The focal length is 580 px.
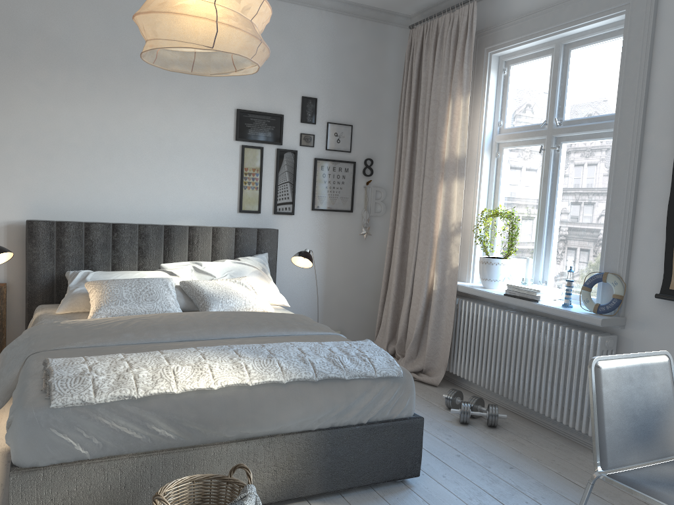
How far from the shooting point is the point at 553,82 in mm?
3620

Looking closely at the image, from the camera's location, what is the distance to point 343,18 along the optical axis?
15.1 ft

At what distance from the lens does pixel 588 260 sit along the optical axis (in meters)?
3.43

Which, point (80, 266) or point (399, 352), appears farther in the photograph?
point (399, 352)

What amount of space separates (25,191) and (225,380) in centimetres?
239

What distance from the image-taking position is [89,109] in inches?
153

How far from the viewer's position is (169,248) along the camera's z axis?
405 cm

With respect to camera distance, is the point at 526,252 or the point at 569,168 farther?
the point at 526,252

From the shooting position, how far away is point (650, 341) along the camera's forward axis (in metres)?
2.94

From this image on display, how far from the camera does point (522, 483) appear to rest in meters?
2.74

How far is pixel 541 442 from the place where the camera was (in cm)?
325

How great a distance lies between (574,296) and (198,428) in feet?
7.81

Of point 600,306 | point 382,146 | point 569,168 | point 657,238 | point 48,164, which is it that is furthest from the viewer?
point 382,146

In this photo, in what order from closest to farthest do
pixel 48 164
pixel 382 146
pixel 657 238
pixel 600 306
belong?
1. pixel 657 238
2. pixel 600 306
3. pixel 48 164
4. pixel 382 146

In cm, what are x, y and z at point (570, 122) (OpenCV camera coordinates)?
(141, -85, 353)

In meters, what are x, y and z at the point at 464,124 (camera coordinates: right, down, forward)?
(0.86, -0.93, 3.92)

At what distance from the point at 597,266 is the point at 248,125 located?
2597 millimetres

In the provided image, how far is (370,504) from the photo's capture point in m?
2.47

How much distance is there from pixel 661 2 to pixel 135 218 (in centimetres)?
340

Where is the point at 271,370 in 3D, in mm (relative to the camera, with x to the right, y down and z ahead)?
(-263, 432, 2348)

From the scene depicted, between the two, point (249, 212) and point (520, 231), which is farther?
point (249, 212)

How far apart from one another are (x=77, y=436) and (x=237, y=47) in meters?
1.43

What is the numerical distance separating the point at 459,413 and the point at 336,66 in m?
2.80
